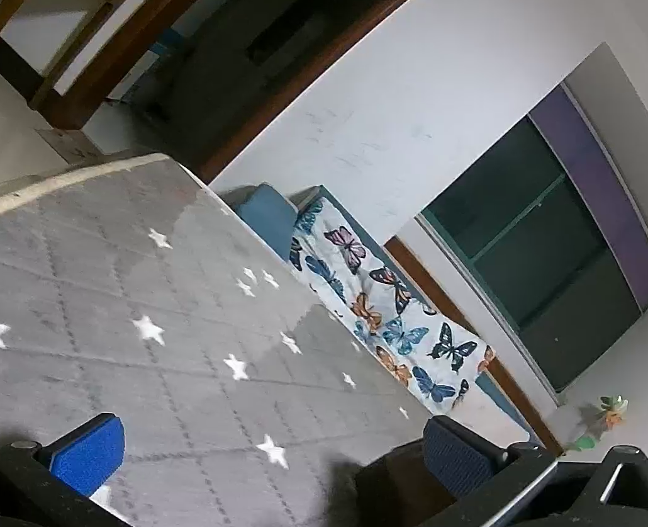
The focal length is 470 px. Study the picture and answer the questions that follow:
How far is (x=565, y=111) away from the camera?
270.9 centimetres

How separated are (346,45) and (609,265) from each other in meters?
2.48

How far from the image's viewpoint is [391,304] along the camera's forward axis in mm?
2041

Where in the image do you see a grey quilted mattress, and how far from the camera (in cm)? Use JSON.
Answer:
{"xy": [72, 315], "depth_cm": 22.0}

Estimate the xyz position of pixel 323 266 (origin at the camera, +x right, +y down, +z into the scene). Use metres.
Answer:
(-0.004, 0.013, 1.919)

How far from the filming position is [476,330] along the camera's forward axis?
2942mm

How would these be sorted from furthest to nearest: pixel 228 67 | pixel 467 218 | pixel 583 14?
pixel 228 67
pixel 467 218
pixel 583 14

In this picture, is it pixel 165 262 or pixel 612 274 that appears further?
pixel 612 274

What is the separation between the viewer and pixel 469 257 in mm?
3002

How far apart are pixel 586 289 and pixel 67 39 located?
11.909 feet

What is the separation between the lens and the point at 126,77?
9.286 ft

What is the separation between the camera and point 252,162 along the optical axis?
2115 millimetres

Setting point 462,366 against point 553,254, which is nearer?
point 462,366

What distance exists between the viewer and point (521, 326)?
123.89 inches

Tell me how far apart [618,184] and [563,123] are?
0.63 m

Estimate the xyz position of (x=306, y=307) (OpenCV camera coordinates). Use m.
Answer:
(-0.022, 0.056, 0.595)

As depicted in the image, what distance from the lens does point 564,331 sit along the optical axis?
316.3 cm

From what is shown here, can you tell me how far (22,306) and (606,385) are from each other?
364.5 centimetres
